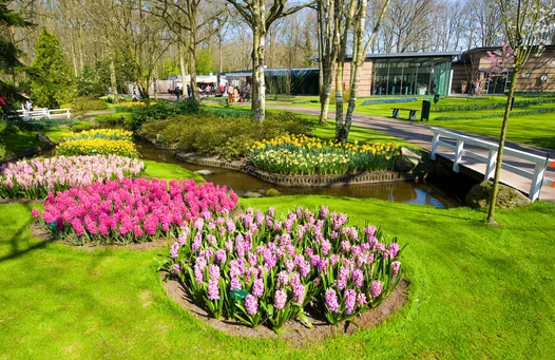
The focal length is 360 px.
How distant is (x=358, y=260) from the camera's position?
14.2ft

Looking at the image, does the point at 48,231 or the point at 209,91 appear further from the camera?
the point at 209,91

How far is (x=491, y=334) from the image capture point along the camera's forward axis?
389cm

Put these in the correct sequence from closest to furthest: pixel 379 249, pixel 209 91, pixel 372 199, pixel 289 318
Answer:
pixel 289 318, pixel 379 249, pixel 372 199, pixel 209 91

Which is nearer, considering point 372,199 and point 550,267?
point 550,267

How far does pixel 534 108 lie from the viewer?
2810 centimetres

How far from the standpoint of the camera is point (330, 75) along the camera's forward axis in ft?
63.8

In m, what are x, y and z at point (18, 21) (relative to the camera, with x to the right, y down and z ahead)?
(-7.54, -4.61, 10.18)

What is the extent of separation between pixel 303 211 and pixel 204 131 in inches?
403

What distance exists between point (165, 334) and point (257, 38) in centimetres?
1437

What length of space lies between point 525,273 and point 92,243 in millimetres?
6262

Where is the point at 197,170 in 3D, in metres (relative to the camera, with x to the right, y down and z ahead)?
(-2.95, -0.35, 13.21)

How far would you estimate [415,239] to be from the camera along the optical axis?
617 centimetres

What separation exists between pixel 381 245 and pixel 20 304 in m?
4.44

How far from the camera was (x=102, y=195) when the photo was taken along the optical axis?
22.5 ft

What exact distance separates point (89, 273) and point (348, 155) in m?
8.40

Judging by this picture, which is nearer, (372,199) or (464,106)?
(372,199)

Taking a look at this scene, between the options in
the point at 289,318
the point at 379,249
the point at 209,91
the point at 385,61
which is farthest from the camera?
the point at 209,91

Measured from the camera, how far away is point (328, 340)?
3.68 m

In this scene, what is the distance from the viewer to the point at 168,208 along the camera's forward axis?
19.3 feet

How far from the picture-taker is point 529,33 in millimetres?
5315

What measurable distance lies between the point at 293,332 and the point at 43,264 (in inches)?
149

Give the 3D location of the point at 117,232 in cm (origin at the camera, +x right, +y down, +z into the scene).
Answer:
(-246, 81, 546)
